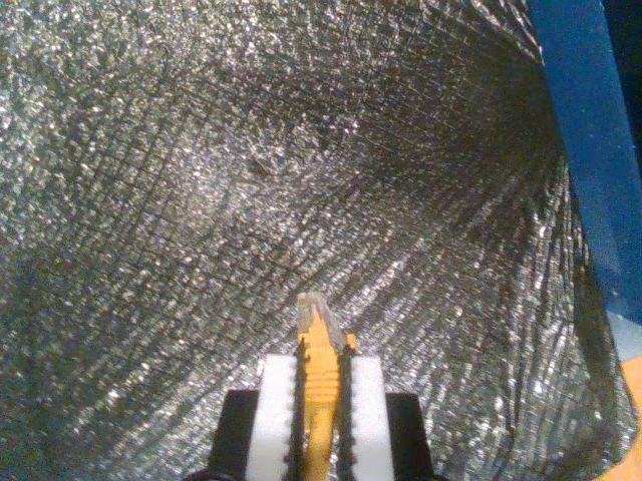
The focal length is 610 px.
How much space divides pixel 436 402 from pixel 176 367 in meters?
0.142

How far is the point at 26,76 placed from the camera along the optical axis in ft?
0.936

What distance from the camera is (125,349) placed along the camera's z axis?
305mm

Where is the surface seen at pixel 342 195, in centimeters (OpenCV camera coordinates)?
(0.8, -2.3, 32.4)

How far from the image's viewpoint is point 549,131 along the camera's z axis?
1.146ft

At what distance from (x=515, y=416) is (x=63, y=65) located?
0.299 m

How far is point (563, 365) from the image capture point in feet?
1.160

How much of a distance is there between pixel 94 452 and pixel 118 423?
1.8 cm

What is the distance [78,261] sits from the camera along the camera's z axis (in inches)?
11.68

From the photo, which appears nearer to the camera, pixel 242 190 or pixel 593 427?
pixel 242 190

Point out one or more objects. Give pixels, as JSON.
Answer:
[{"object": "clear plug", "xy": [311, 307]}, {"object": "cable", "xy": [322, 377]}]

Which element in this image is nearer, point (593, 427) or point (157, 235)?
point (157, 235)

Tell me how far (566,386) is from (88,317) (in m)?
0.264

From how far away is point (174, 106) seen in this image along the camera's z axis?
30.3 cm

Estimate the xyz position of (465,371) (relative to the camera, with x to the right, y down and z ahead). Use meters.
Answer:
(0.077, 0.074, 0.341)

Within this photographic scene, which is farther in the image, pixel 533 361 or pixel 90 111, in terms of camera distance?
pixel 533 361

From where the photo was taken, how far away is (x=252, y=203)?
0.314 metres

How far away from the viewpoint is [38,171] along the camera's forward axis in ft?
0.950
